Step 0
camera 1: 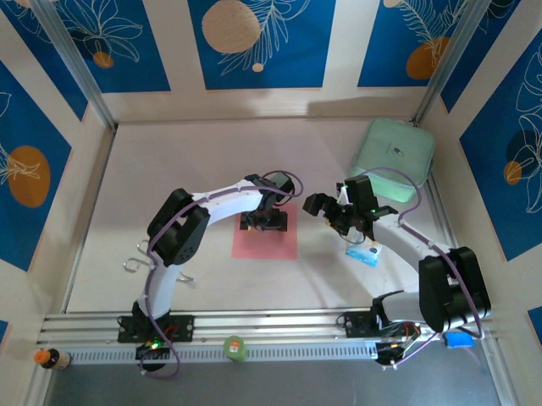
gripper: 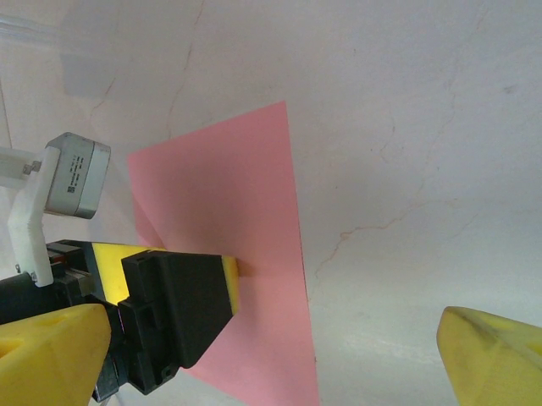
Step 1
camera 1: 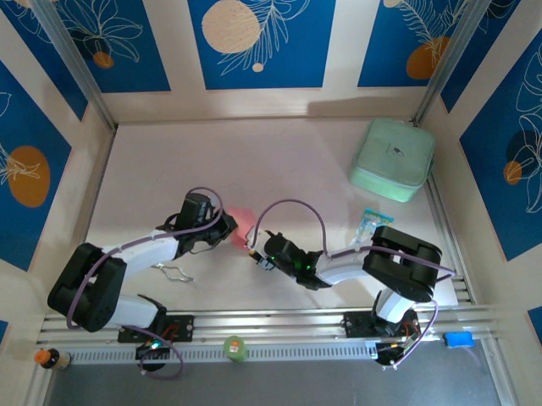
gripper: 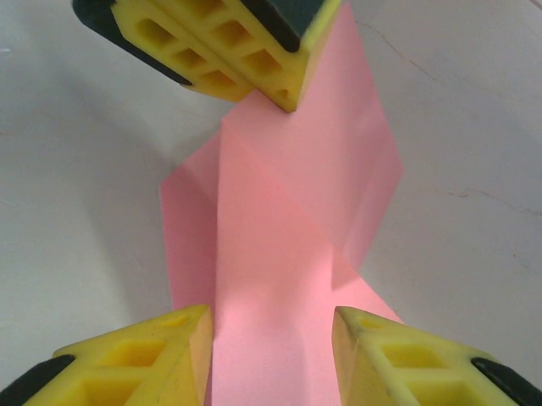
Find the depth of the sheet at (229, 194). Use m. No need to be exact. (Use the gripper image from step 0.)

About 0.22 m.

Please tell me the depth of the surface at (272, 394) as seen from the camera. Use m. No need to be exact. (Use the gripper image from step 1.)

About 0.12 m.

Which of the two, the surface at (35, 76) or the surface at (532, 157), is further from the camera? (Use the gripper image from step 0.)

The surface at (35, 76).

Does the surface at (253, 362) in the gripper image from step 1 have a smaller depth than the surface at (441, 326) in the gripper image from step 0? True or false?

False.

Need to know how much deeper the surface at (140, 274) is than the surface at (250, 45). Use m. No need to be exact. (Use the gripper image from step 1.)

About 0.05 m.

